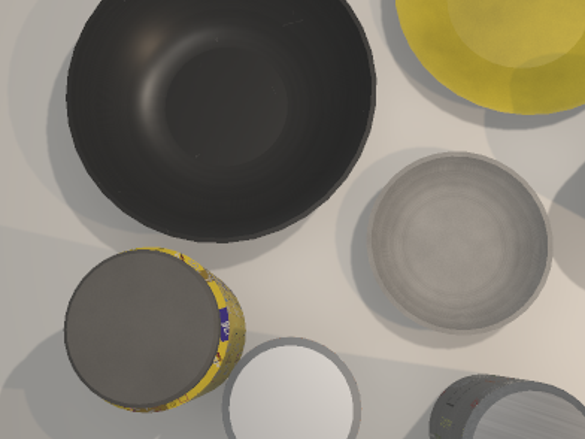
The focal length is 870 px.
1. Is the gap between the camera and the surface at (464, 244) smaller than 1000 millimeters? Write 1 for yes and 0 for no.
1
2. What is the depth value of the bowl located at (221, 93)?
The depth is 559 millimeters.
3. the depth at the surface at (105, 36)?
537 millimeters, roughly.
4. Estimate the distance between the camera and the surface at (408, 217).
Depth: 544 millimeters.
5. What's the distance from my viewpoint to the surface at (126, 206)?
Somewhere near 510 millimeters.
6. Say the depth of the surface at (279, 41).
The surface at (279, 41) sits about 560 millimeters away.
